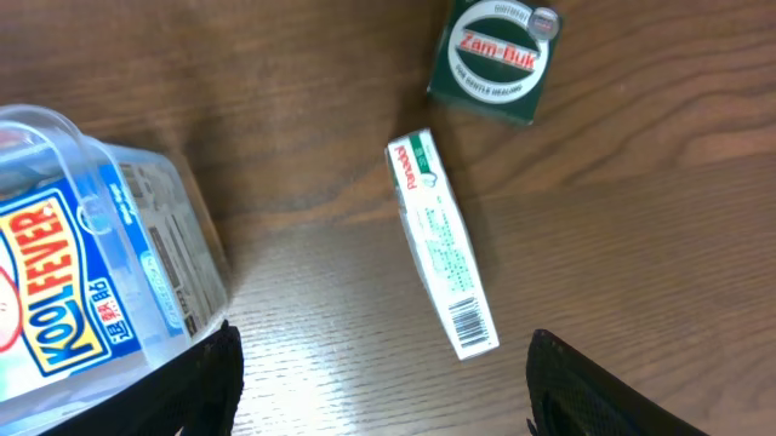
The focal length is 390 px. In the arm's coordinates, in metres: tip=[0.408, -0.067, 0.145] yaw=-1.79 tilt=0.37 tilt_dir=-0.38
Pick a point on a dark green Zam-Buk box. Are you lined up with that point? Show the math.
Dark green Zam-Buk box: at (500, 38)
Going straight down, the gripper lands at: (370, 254)
Error right in the picture: about 0.070 m
Error up in the picture: about 0.124 m
Picture right, in the arm's axes = (cos(yaw), sin(yaw)) = (cos(-1.79), sin(-1.79)) = (-0.217, -0.976)
Picture up, in the arm's axes = (-sin(yaw), cos(yaw)) = (0.976, -0.217)
Move = error right * picture right + error up * picture up = 0.070 * (-0.217, -0.976) + 0.124 * (0.976, -0.217) = (0.106, -0.095) m
New position = tip + move = (0.408, -0.067) + (0.106, -0.095) = (0.514, -0.162) m
Distance to move = sqrt(0.106^2 + (-0.095)^2) = 0.142 m
Lined up (within 0.02 m)? 0.142 >= 0.02, so no
